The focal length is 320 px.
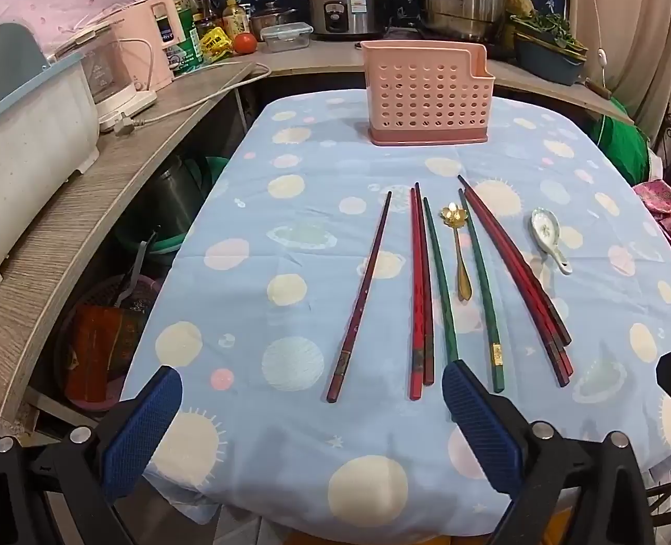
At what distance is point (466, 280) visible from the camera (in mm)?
270

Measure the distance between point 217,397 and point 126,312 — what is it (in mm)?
349

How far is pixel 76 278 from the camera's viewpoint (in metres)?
0.236

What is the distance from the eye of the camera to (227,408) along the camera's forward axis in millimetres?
216

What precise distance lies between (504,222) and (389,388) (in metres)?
0.223

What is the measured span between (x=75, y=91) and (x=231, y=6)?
841mm

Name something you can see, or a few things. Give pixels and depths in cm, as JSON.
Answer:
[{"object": "wooden counter", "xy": [111, 184], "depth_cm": 31.4}, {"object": "rice cooker", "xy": [346, 2], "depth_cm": 68.7}, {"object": "tomato", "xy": [245, 42], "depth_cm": 75.9}]

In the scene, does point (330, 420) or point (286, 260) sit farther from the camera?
point (286, 260)

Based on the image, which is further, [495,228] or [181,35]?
[181,35]

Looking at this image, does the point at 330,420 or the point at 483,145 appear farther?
the point at 483,145

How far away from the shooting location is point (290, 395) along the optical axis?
0.222m

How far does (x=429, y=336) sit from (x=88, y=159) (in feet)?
1.673

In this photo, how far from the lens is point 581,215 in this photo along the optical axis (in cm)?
31.4

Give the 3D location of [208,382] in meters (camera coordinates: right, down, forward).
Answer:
(-0.100, 0.089, 0.230)

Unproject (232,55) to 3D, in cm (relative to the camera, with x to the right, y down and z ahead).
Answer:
(-30.9, -68.7, 79.7)

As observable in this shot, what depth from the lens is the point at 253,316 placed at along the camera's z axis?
0.266 m

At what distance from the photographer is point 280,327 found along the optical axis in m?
0.258

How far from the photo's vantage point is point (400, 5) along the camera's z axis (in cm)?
90.0
